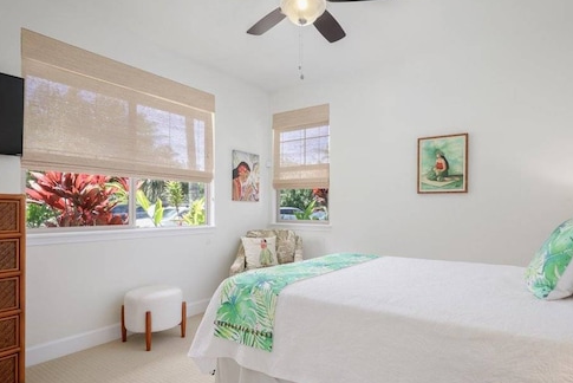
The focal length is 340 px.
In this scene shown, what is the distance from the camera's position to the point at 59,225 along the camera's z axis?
2.90 metres

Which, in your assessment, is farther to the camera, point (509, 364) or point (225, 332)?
point (225, 332)

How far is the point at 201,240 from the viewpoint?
3831 mm

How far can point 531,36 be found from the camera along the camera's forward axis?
122 inches

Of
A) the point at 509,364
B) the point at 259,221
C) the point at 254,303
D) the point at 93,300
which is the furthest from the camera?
the point at 259,221

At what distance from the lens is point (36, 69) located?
2658mm

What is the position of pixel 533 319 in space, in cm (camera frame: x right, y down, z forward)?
(91, 47, 119)

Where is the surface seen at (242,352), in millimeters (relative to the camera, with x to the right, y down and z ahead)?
(-221, 826, 1688)

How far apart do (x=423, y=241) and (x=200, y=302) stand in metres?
2.56

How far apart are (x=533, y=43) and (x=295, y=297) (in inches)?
128

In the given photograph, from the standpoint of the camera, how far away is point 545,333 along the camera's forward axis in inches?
42.4

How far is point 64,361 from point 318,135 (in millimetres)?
3496

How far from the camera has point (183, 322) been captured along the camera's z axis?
3.10 m

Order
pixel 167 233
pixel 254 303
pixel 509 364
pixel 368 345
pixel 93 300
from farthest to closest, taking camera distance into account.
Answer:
pixel 167 233, pixel 93 300, pixel 254 303, pixel 368 345, pixel 509 364

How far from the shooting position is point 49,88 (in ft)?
8.93

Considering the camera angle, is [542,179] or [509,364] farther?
[542,179]

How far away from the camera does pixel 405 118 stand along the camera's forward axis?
12.3 feet

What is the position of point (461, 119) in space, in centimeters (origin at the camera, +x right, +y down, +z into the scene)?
(179, -72, 343)

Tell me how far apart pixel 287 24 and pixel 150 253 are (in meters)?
2.51

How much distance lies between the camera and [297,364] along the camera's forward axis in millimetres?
1517

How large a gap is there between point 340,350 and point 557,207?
8.86 ft

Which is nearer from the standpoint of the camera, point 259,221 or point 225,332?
point 225,332

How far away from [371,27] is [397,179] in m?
1.58
